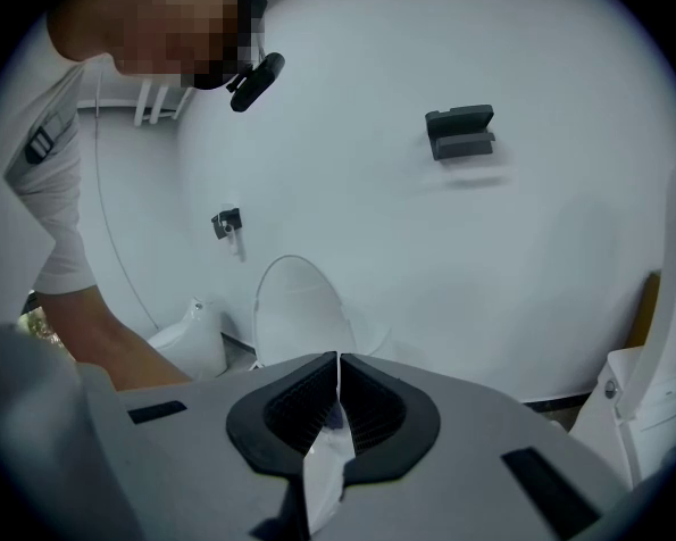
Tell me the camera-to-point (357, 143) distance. 48.0 cm
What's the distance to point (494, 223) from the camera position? 36.1 cm
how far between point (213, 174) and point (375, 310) 130.0 cm
